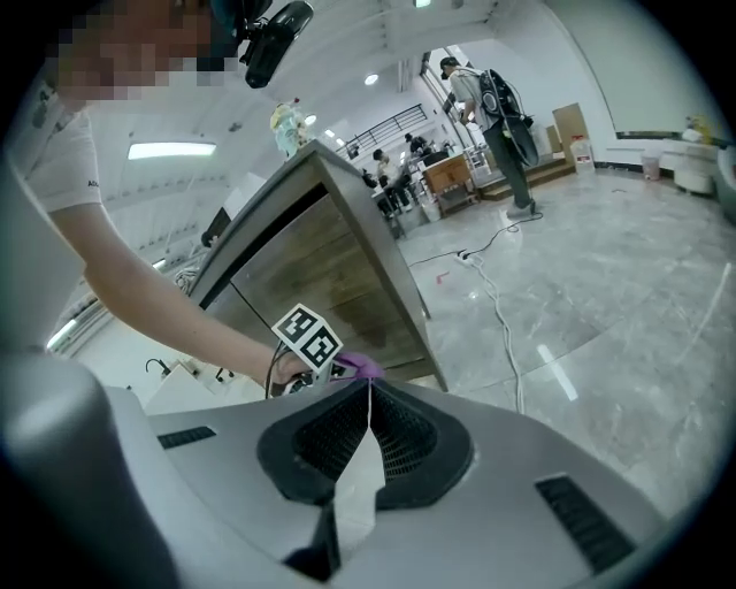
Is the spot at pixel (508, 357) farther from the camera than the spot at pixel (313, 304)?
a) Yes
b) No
a
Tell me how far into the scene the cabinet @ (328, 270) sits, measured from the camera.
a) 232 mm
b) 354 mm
b
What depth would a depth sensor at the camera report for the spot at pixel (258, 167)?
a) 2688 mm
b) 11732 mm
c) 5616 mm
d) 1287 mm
a
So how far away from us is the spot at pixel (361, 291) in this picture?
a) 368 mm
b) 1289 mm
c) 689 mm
a
